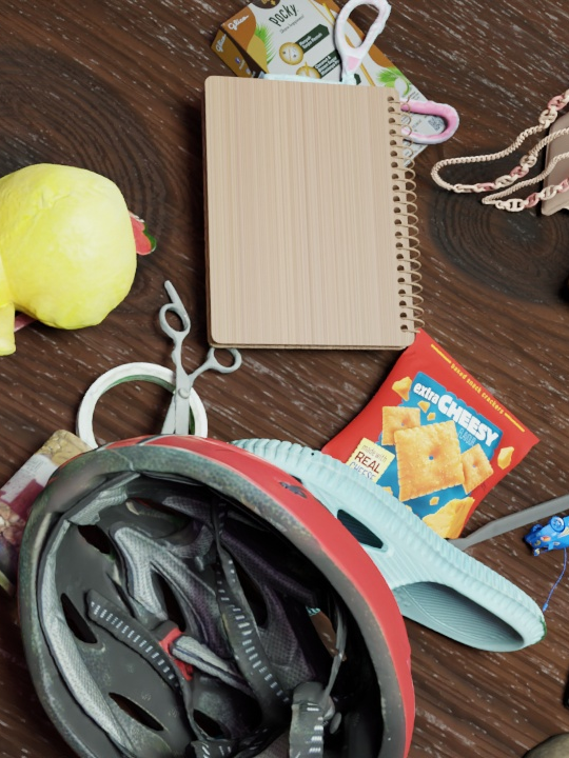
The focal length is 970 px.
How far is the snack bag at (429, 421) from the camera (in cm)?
74.5
